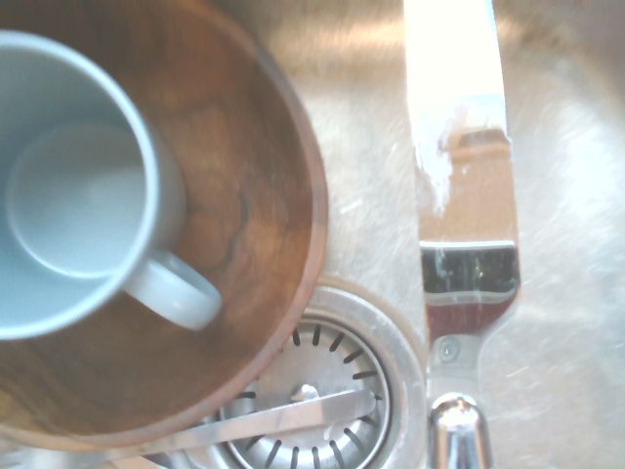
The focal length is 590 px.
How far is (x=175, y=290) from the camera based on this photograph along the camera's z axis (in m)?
0.200

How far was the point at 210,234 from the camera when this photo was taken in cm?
27.4

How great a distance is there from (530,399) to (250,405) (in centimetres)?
13.3

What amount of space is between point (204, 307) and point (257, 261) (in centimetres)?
6.0

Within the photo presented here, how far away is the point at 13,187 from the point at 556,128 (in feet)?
0.858

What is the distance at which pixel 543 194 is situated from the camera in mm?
287

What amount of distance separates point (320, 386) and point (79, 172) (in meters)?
0.155

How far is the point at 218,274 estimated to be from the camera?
0.888 ft

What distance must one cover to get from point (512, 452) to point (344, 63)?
7.92 inches

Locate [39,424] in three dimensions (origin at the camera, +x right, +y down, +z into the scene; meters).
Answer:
(-0.105, 0.075, 0.230)

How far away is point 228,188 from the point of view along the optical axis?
0.888 ft

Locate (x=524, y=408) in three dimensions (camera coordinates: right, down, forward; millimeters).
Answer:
(99, 85, 282)

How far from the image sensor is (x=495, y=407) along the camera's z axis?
282 mm

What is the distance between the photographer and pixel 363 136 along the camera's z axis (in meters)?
0.288

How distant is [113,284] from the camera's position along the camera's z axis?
194 millimetres

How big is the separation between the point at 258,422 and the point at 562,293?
6.19 inches

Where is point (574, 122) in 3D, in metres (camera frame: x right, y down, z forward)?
(0.126, -0.051, 0.288)

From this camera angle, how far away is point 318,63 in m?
0.289
